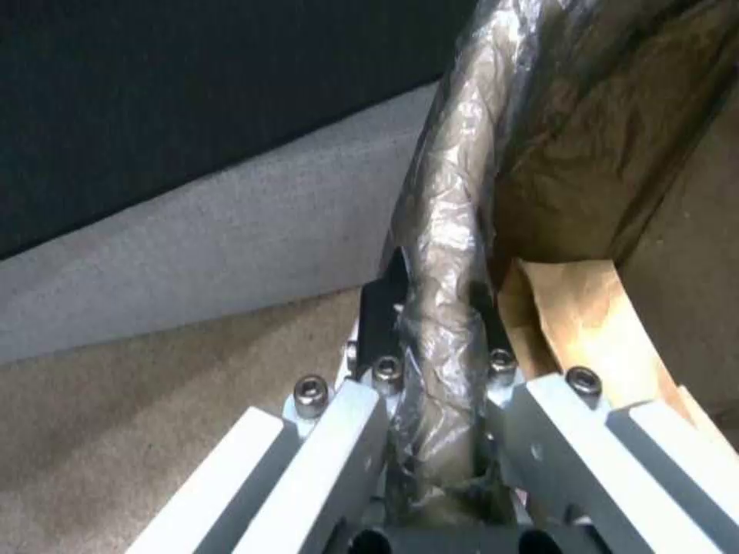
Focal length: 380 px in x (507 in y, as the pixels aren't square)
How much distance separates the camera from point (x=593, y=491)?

6.5 centimetres, roughly.

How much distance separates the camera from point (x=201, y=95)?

21.7 centimetres, roughly.

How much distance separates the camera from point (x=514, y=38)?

12.3 centimetres, roughly.

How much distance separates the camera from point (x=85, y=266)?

29.9 centimetres, roughly.

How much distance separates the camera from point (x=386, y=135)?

30.0 centimetres, roughly.

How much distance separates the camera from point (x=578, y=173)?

20.7 centimetres, roughly.

